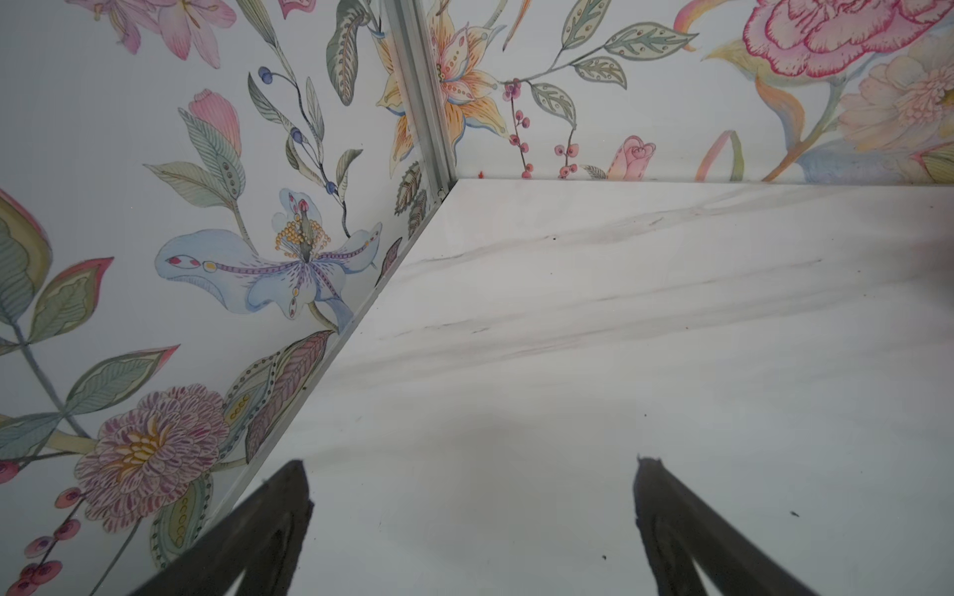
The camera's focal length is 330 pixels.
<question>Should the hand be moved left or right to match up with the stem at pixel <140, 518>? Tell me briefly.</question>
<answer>From what I can see, left.</answer>
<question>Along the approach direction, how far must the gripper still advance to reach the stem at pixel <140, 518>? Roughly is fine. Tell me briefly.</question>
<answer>8cm forward.</answer>
